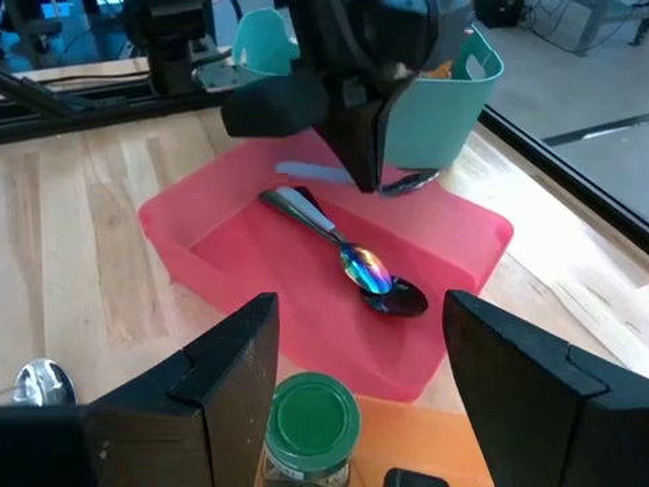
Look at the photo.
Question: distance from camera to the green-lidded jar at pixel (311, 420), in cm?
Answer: 19.5 cm

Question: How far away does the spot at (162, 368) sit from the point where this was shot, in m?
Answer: 0.069 m

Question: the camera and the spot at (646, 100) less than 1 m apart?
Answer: no

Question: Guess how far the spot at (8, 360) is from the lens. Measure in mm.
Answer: 324 mm

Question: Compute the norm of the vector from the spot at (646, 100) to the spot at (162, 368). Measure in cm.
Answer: 321.5 cm

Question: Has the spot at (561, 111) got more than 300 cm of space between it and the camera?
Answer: no

